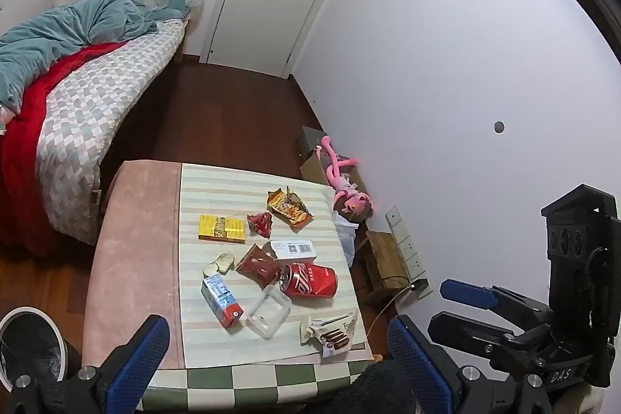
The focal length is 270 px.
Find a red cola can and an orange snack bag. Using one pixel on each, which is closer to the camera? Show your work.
Red cola can: pixel (312, 280), depth ≈ 52.5 cm
Orange snack bag: pixel (289, 206), depth ≈ 65.7 cm
Compare the depths: 52.5 < 65.7
Closer: red cola can
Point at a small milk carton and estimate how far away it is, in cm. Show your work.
Position in the image: (221, 300)
Opposite edges: (206, 277), (235, 323)
Size in the image = sqrt((235 - 206)^2 + (323 - 277)^2) = 54 px
True size ≈ 9.3 cm
Depth = focal length * true size / size in the image = 270 * 9.3 / 54 = 46.5 cm
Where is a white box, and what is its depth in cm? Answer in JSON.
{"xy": [294, 249], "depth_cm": 56.6}
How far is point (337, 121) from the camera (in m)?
1.630
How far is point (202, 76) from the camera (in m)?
1.917
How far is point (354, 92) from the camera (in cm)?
145.8
